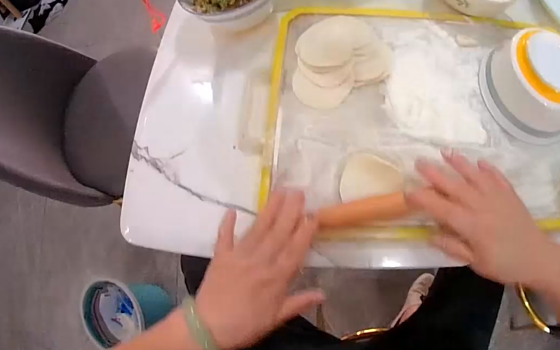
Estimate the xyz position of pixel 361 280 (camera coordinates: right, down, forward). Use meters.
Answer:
(0.256, 0.350, 1.035)

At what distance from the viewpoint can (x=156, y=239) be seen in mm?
406

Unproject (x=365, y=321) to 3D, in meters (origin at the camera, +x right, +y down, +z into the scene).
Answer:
(0.273, 0.505, 1.033)

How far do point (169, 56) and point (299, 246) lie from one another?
338mm

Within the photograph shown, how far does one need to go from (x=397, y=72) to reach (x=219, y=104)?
0.747 feet

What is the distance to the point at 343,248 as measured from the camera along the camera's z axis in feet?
1.142

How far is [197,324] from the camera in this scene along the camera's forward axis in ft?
0.912

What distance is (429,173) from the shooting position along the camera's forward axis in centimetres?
30.9

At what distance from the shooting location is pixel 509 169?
316 mm

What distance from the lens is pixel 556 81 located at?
258mm

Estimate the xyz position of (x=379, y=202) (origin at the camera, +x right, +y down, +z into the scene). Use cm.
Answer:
(9.3, 2.7, 30.7)

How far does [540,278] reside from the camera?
239 mm

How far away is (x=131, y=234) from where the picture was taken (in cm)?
41.9

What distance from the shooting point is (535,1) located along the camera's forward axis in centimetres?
36.2
